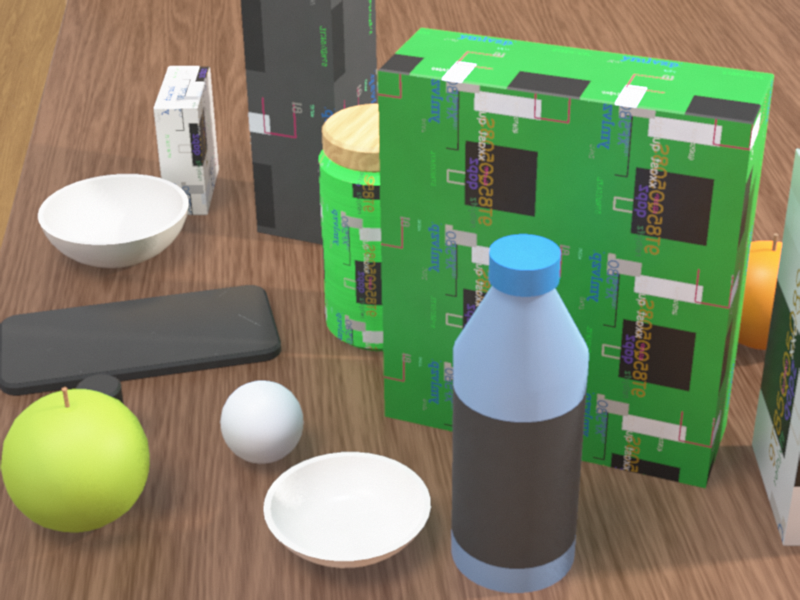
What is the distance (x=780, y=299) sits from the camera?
2.278ft

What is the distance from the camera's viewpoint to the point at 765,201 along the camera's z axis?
0.99m

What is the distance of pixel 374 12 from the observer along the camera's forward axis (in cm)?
91.7

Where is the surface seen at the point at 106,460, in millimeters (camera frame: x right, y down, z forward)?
(-138, 75, 671)

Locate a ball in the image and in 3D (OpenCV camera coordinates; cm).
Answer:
(262, 422), at (-7.0, 6.2, 72.2)

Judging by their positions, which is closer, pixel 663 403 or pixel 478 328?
pixel 478 328

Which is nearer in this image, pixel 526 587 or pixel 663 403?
pixel 526 587

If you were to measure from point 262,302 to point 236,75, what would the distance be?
1.226 feet

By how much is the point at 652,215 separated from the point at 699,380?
0.09m

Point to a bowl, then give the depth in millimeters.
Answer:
[347, 509], 710 millimeters

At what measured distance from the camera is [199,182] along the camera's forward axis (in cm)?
96.7

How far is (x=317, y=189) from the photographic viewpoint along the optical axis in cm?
92.1

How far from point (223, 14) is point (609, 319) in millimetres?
719

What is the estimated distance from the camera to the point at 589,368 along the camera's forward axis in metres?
0.71

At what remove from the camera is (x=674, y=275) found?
670mm

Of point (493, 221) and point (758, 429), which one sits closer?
point (493, 221)

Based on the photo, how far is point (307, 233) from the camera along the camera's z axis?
3.092ft

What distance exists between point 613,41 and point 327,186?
1.741 ft

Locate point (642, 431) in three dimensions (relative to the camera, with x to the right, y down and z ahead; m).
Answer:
(0.123, 0.067, 0.722)
